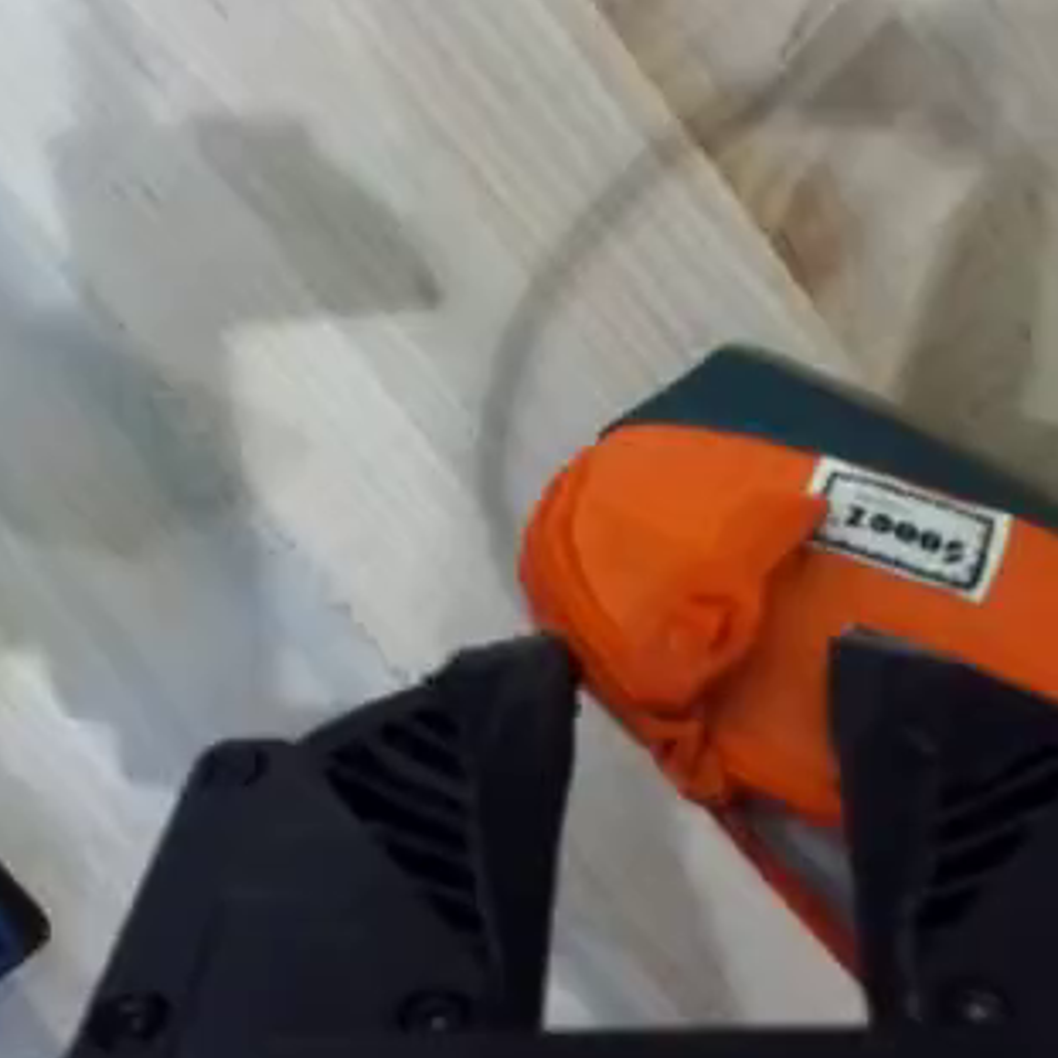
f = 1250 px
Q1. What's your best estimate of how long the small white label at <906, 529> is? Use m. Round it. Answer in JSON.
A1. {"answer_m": 0.03}

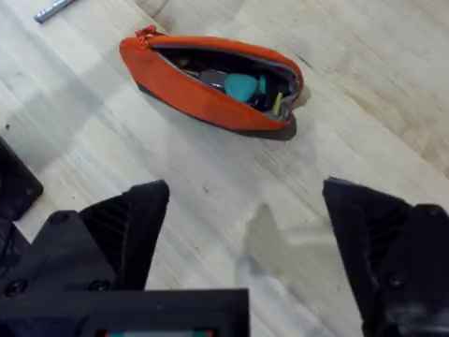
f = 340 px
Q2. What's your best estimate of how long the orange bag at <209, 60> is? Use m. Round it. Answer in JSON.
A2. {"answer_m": 0.22}

